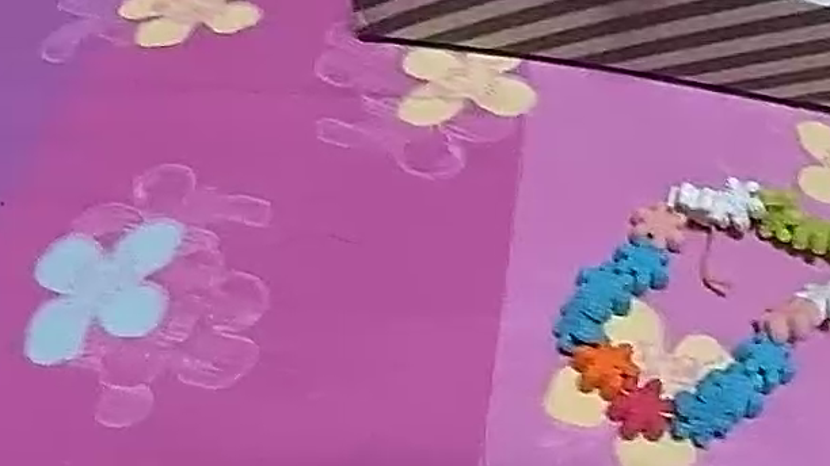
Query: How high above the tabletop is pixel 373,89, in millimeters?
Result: Its height is 0 millimeters.
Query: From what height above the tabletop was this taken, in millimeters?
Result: The camera is at 148 millimeters.
